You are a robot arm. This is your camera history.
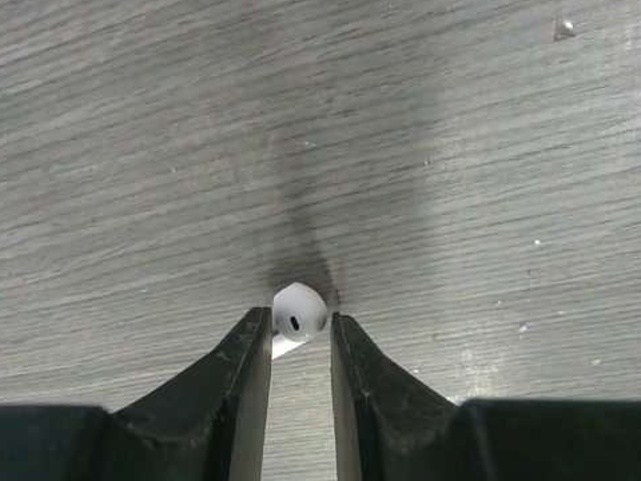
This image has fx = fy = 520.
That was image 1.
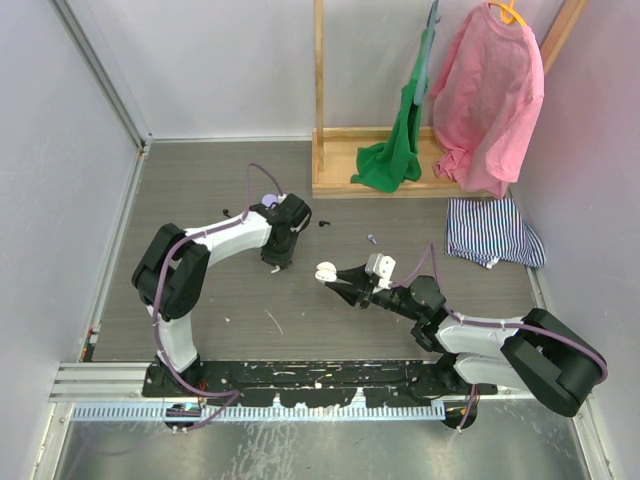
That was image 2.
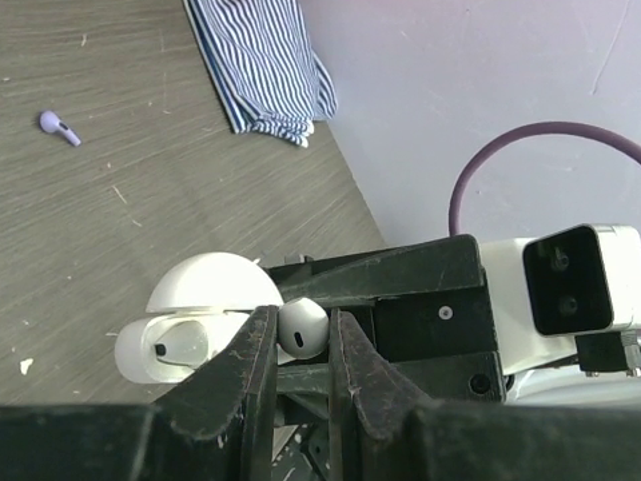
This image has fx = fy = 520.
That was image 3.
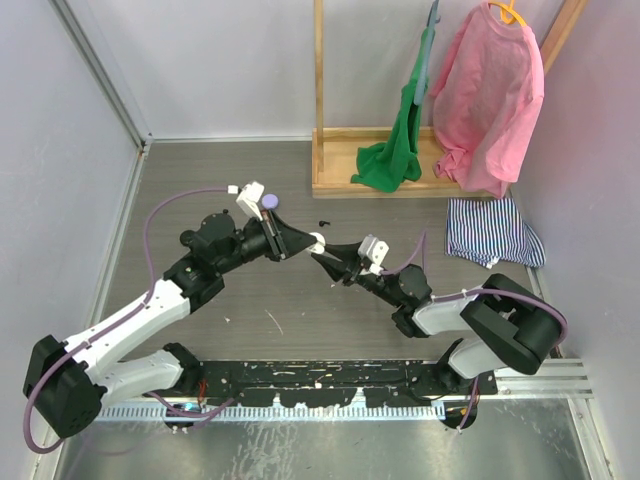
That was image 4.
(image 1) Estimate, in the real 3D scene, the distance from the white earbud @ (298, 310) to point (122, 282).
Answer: About 0.054 meters.
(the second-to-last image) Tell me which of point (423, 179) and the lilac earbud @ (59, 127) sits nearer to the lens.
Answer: The lilac earbud @ (59, 127).
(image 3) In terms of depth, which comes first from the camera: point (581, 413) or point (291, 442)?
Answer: Point (581, 413).
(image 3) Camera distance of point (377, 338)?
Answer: About 0.230 meters.
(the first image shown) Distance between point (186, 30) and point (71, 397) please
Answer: About 0.139 meters.
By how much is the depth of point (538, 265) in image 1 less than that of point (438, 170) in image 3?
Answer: 0.620 meters.
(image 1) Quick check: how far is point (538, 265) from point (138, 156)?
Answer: About 0.109 meters.
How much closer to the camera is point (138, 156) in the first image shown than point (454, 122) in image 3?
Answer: 0.592 meters.
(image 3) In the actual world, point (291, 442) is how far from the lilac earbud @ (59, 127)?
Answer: About 0.333 meters.
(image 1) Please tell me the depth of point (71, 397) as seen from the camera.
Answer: About 0.185 meters.
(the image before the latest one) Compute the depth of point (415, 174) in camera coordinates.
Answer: About 0.777 meters.
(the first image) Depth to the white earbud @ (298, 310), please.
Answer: About 0.148 meters.
